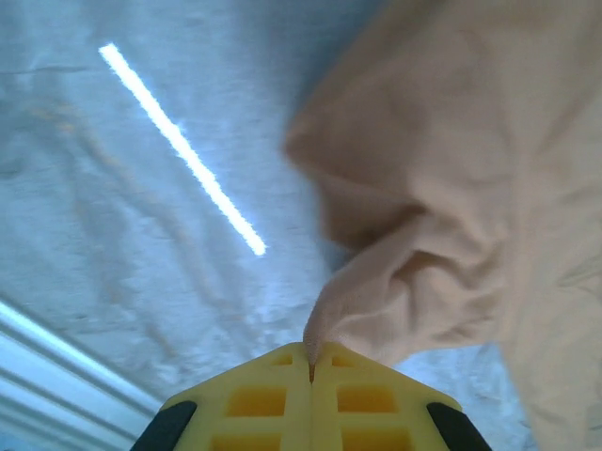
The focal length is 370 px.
How far into the scene is the spot at pixel (394, 129), counting from the camera? In cm, please. A rough figure will do.
Estimated at 13 cm.

Let me know the depth of the spot at pixel (122, 21). In cm, please. A rough figure will do.
Close to 10 cm.

Judging by depth only, is the spot at pixel (176, 28) nearer to the viewer than the spot at pixel (479, 202)? Yes or no?
Yes

does the spot at pixel (552, 319) sit closer to the lens than the spot at pixel (141, 276) does
Yes or no?
No

